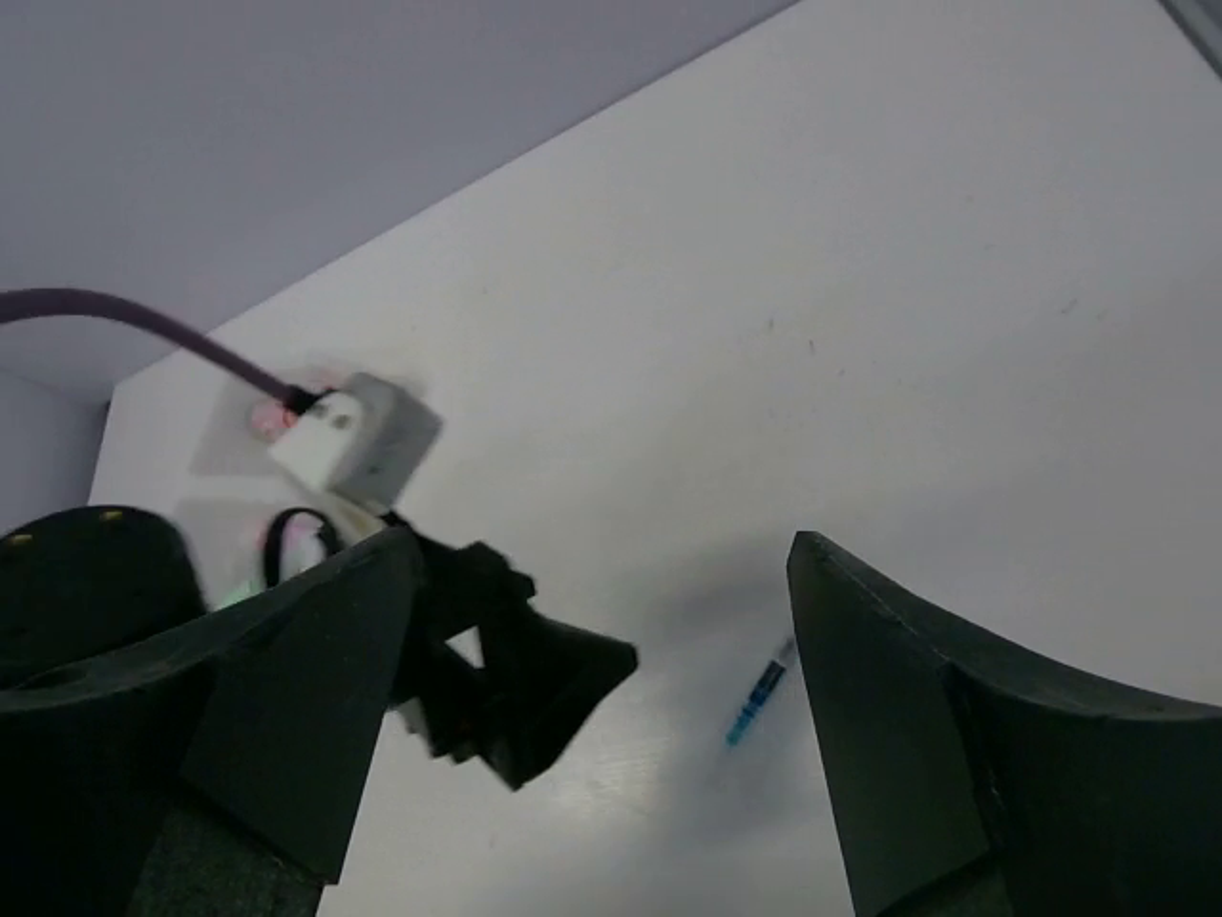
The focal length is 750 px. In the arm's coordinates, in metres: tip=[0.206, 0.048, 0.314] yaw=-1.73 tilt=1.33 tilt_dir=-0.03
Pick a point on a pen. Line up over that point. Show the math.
Pen: at (758, 698)
Spot straight below the gripper: (897, 702)
Gap right in the image: about -0.074 m
Gap up in the image: about 0.005 m
Image right, in the arm's axes = (cos(yaw), sin(yaw)) = (cos(-1.73), sin(-1.73)) = (-0.159, -0.987)
Image up, in the arm's axes = (-sin(yaw), cos(yaw)) = (0.987, -0.159)
Move = gap right * image right + gap up * image up = -0.074 * (-0.159, -0.987) + 0.005 * (0.987, -0.159) = (0.017, 0.072) m
Goal = tip + move = (0.206, 0.048) + (0.017, 0.072) = (0.223, 0.120) m
Length of the move = sqrt(0.017^2 + 0.072^2) = 0.074 m
Lined up already (within 0.02 m)? 0.074 >= 0.02, so no
